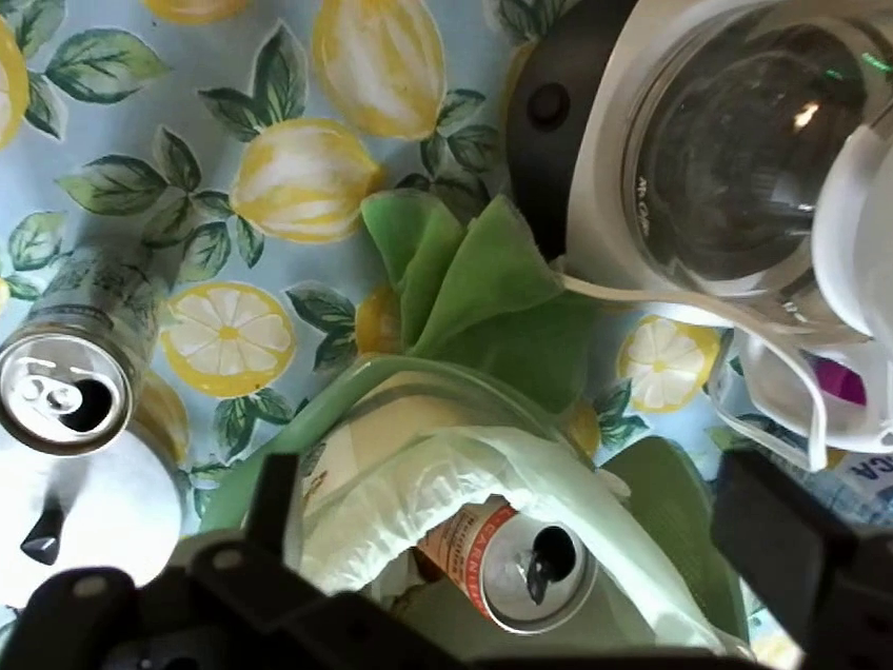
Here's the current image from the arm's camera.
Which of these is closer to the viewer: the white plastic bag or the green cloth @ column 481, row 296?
The white plastic bag
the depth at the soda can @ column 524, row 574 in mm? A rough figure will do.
Around 310 mm
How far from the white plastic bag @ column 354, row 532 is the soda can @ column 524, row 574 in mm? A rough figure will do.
Around 74 mm
